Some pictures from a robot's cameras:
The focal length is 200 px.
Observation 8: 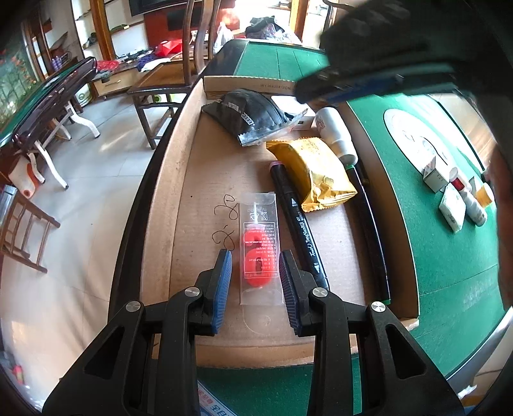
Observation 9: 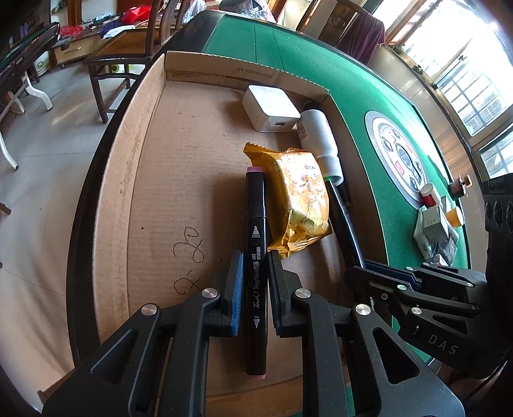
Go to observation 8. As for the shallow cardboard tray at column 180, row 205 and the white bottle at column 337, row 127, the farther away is the white bottle.
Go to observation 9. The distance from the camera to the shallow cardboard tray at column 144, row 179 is 0.129 metres.
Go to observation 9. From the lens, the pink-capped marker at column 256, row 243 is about 0.118 metres away.
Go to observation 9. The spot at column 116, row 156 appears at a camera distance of 0.097 metres.
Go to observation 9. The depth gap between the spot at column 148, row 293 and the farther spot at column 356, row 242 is 0.036 metres.
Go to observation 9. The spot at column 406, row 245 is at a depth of 0.216 metres.
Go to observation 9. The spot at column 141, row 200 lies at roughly 0.124 metres from the camera.
